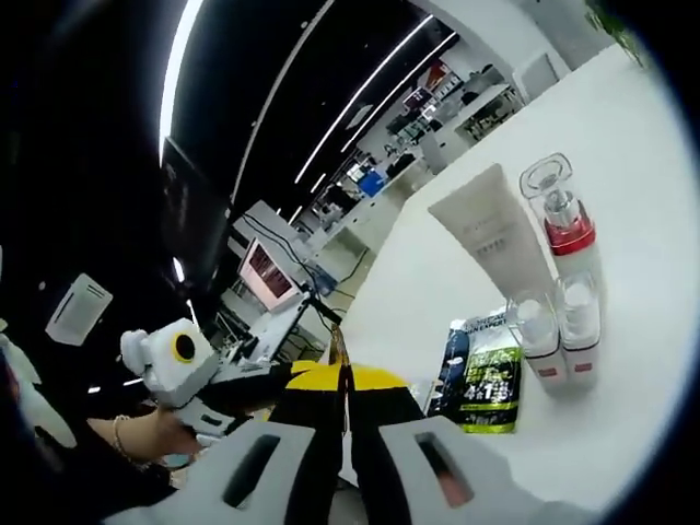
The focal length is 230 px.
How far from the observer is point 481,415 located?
0.552 ft

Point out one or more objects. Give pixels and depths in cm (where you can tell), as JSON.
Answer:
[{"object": "sachet", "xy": [339, 352]}, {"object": "red-collared pump bottle", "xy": [558, 224]}, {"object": "white tube", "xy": [492, 235], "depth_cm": 13.1}]

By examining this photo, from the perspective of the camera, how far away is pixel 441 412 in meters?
0.21

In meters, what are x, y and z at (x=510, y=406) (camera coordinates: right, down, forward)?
(0.156, 0.137, 0.148)

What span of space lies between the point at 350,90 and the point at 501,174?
4.99 m

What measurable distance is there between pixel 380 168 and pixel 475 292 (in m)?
3.00

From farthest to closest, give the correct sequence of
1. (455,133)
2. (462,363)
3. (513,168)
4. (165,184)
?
1. (455,133)
2. (165,184)
3. (513,168)
4. (462,363)

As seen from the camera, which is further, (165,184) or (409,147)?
(409,147)

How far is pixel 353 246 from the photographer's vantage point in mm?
4202

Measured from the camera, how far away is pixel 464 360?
9.60 inches

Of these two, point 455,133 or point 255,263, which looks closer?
point 255,263

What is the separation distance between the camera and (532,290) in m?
0.13

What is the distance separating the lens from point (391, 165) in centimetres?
268.3

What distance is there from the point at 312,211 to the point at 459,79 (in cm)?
506.7

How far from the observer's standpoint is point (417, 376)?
29.5 centimetres

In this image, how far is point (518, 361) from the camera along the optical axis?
0.576 feet

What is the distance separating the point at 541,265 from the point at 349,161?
19.638ft

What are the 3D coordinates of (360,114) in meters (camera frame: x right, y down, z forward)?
(0.334, -3.783, 4.979)
